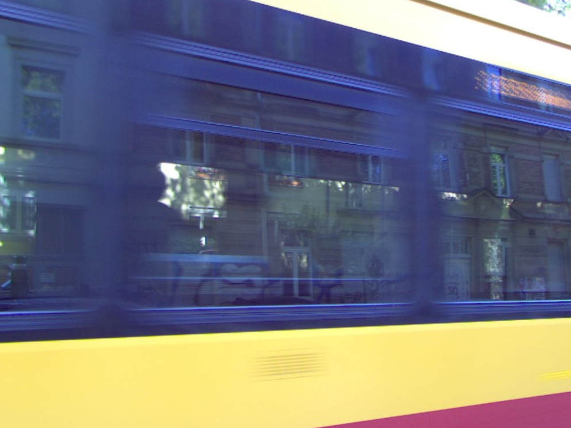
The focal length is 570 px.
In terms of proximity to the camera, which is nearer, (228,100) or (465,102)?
(228,100)

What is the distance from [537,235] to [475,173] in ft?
15.8

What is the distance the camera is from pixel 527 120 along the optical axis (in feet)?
13.0

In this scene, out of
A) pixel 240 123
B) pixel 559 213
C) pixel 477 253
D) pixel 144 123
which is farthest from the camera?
pixel 559 213

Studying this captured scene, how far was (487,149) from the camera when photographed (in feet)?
12.0

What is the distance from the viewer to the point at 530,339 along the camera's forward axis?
3.75 metres

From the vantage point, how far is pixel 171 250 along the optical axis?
5.00m

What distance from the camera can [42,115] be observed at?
4407 millimetres

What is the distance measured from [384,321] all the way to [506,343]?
3.33 feet

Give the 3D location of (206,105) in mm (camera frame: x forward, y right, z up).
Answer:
(2812, -385, 503)

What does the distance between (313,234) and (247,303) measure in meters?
2.32

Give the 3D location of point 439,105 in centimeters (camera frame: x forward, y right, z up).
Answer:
(353, 94, 63)

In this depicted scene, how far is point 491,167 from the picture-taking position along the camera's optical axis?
3.71 m

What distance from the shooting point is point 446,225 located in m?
3.56

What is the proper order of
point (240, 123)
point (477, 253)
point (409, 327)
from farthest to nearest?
point (477, 253) > point (409, 327) > point (240, 123)

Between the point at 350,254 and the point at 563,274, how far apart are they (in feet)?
7.23

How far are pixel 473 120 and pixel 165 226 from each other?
89.6 inches

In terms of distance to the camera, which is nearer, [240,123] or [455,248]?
[240,123]

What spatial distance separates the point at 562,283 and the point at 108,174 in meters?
3.88

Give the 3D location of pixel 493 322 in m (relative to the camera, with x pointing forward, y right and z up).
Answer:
(3.59, 1.33, -0.67)

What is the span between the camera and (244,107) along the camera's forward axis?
285 cm

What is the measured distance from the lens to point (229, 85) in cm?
293

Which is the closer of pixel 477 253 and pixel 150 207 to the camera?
pixel 477 253
